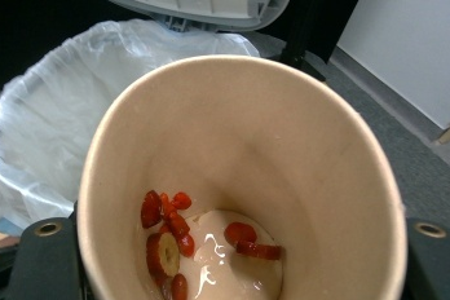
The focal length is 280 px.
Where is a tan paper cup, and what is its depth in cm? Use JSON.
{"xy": [225, 129], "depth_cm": 12.4}
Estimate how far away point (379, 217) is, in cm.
6.8
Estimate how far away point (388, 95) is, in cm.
143.7
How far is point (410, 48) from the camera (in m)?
1.270
